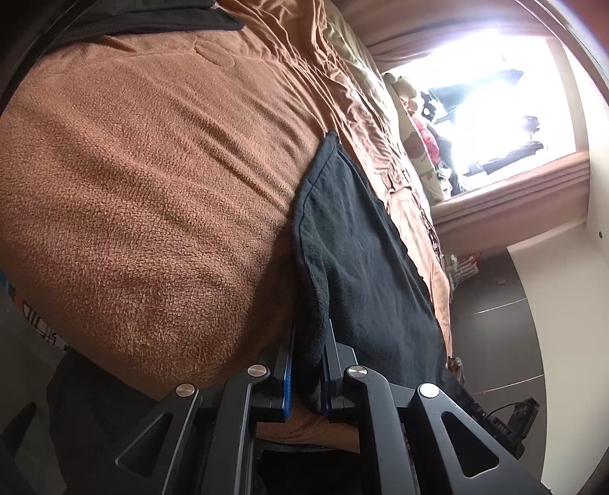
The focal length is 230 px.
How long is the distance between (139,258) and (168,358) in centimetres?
4.4

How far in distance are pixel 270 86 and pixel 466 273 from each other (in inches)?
88.29

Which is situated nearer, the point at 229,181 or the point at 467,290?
the point at 229,181

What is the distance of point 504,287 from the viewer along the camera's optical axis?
1.551 m

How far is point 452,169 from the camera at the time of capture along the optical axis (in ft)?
5.507

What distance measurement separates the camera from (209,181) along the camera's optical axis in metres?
0.122

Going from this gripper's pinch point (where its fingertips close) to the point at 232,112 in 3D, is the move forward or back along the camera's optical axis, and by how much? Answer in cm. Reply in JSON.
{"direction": "forward", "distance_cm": 2.7}

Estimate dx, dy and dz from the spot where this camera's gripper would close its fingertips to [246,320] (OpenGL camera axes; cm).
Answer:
(-3.1, 0.4, 1.3)

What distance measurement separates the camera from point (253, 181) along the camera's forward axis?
15.3cm

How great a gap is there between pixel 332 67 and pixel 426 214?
0.928m

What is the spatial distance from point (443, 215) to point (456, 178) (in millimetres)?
446

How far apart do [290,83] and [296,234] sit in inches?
11.71

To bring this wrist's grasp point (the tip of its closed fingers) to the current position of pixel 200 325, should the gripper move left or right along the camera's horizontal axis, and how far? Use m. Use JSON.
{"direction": "left", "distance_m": 0.047}

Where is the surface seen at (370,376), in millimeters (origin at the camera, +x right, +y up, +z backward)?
(23, -40, -73)

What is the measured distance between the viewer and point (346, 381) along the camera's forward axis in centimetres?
7.4

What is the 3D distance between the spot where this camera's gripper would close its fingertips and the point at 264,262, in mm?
43

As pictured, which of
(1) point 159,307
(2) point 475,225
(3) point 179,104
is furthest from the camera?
(2) point 475,225

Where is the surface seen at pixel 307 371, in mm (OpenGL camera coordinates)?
(1, -46, -93)

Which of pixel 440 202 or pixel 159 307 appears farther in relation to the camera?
pixel 440 202

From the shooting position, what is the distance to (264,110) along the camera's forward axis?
19.5 centimetres

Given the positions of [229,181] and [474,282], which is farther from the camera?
[474,282]

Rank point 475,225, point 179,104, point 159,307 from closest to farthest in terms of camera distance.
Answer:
point 159,307, point 179,104, point 475,225

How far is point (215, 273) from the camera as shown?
108mm

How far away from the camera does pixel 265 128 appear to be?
0.192m

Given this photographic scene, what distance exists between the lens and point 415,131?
1.392 metres

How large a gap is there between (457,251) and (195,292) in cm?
232.7

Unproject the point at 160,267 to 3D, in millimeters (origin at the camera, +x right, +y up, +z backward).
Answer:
(-62, -2, -86)
